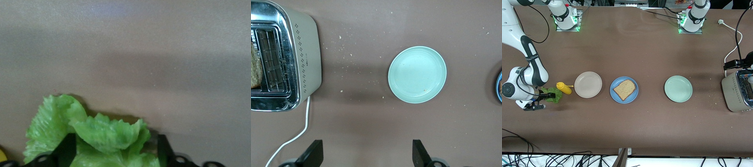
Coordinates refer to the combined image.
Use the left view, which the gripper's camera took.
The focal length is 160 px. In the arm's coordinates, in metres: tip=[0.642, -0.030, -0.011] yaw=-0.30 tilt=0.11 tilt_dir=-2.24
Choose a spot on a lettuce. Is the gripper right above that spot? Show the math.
Lettuce: pixel (107, 148)
Going straight down, the gripper lands at: (118, 140)
Gap right in the image ~ -0.006 m
Gap up in the image ~ 0.012 m (as if seen from straight overhead; perspective puts the point's pixel below the landing spot)
Image right, in the arm's axes = (cos(yaw), sin(yaw)) = (cos(-0.30), sin(-0.30)) = (0.955, -0.296)
Image up, in the arm's axes = (-sin(yaw), cos(yaw)) = (0.296, 0.955)
Move = gap right * image right + gap up * image up = -0.006 * (0.955, -0.296) + 0.012 * (0.296, 0.955) = (-0.002, 0.013) m
Target = tip + move = (0.642, -0.030) + (-0.002, 0.013) = (0.640, -0.017) m
Distance to move = sqrt((-0.002)**2 + 0.013**2) = 0.013 m
Lined up (within 0.02 m)? 0.013 < 0.02, so yes
